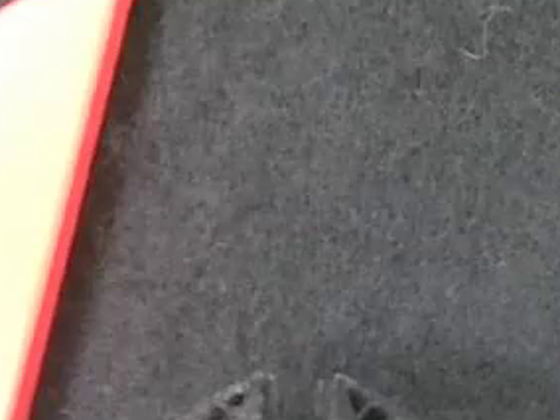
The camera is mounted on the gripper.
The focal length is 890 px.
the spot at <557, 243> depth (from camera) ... 13.9 centimetres.
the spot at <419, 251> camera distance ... 13.8 centimetres.
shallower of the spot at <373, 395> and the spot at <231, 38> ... The spot at <373, 395>.
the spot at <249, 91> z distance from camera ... 14.1 centimetres.
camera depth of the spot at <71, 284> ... 13.7 centimetres.
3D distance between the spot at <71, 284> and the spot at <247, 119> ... 3.7 centimetres.
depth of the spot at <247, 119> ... 14.1 centimetres.
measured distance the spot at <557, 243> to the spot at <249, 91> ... 5.4 centimetres.
